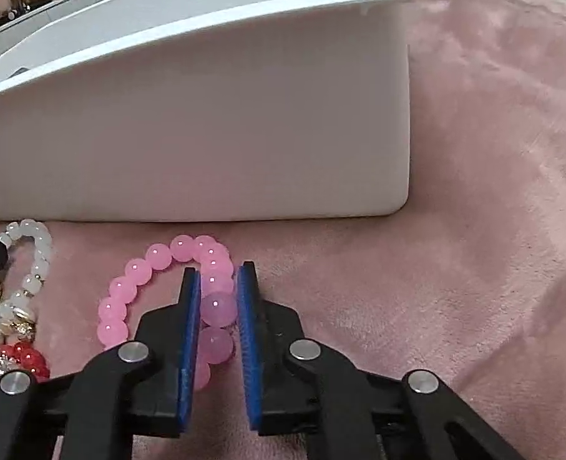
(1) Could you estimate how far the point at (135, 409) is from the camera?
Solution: 64 mm
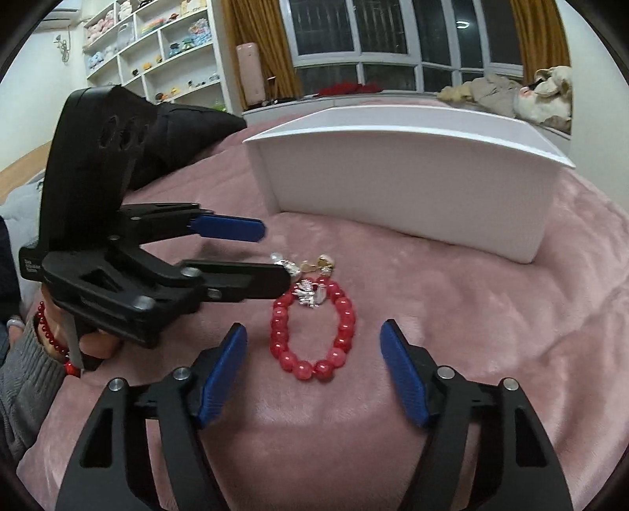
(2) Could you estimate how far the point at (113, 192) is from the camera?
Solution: 105 mm
